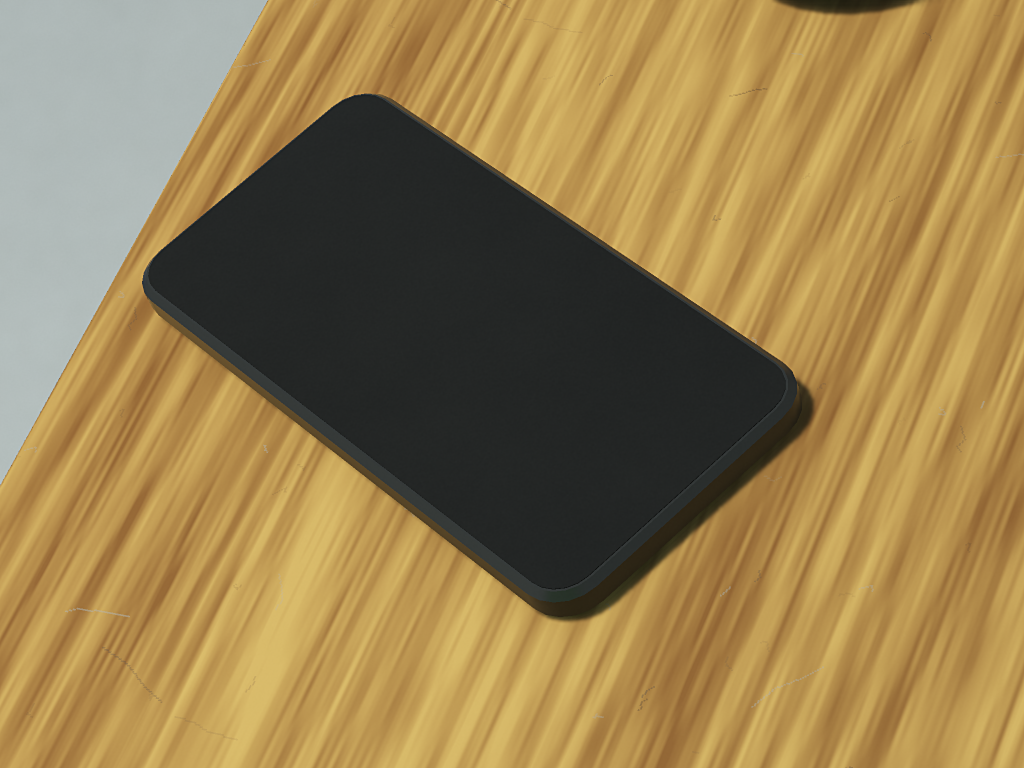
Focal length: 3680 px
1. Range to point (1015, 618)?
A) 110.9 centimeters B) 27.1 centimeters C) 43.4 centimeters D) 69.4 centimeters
D
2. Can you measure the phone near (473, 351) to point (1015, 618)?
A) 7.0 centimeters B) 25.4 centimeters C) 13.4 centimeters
C
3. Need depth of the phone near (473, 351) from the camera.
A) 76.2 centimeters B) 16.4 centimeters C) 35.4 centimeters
A
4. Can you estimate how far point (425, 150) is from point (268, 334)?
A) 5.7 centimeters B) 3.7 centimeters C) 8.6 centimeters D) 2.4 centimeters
A
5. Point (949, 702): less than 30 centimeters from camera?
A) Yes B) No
B
